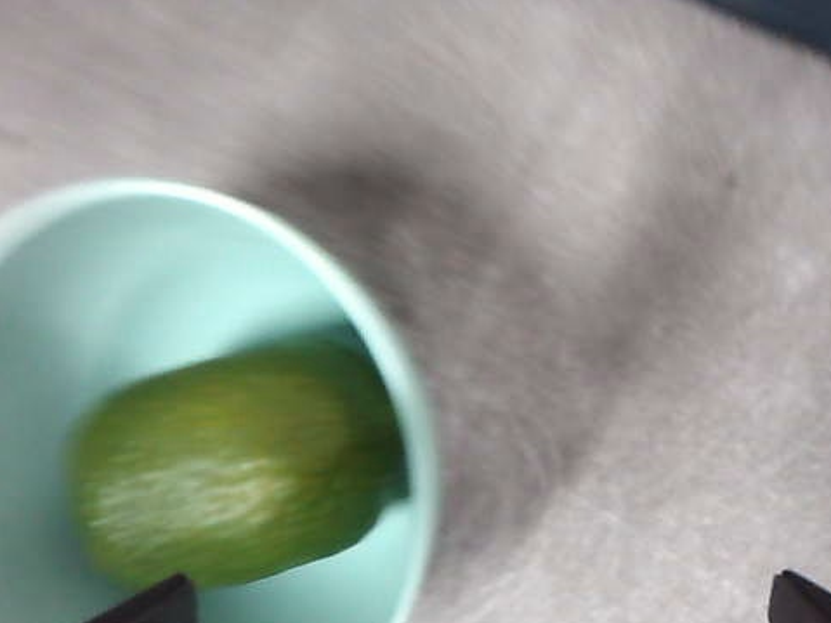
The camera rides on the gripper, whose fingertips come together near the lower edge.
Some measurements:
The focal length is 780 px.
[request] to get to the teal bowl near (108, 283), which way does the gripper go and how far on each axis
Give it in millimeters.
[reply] left: 83, then up: 36, then forward: 67
